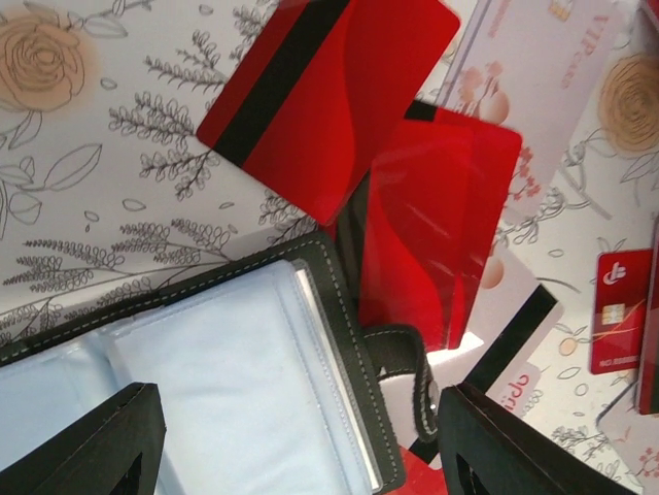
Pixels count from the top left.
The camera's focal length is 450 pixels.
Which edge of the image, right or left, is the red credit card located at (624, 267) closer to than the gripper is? Right
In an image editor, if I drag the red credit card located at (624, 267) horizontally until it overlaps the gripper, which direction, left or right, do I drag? Left
